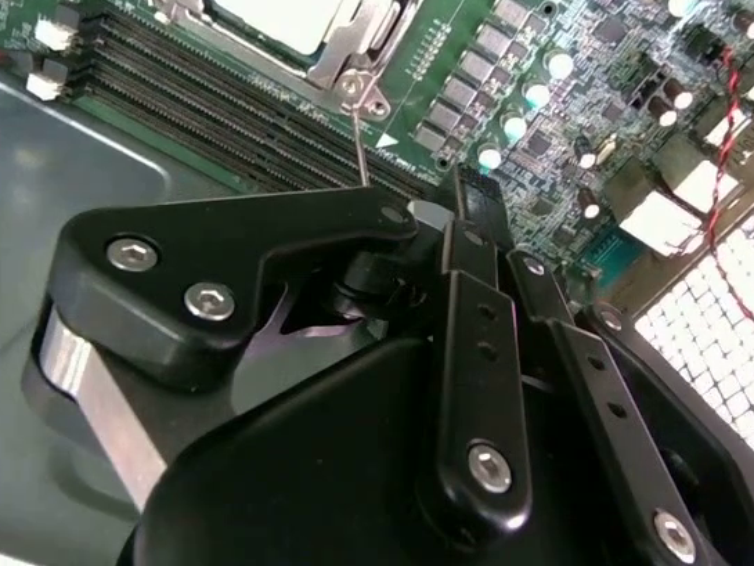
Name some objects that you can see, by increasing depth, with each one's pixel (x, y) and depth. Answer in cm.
black memory slot: [309, 134]; 20.9 cm
black memory slot: [262, 134]; 21.1 cm

